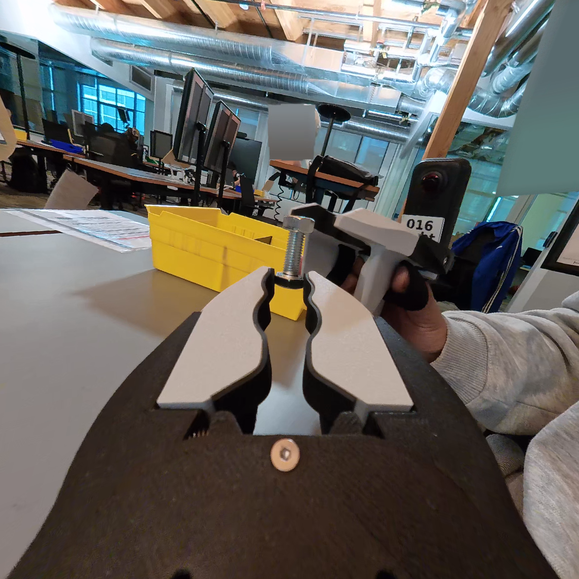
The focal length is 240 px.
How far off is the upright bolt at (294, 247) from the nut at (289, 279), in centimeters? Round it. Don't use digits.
two centimetres

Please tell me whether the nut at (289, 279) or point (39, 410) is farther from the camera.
point (39, 410)

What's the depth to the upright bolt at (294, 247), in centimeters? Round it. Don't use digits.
thirteen centimetres

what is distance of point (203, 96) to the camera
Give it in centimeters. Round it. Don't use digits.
one hundred one centimetres

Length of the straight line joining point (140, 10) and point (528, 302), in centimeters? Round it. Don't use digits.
eight hundred sixteen centimetres

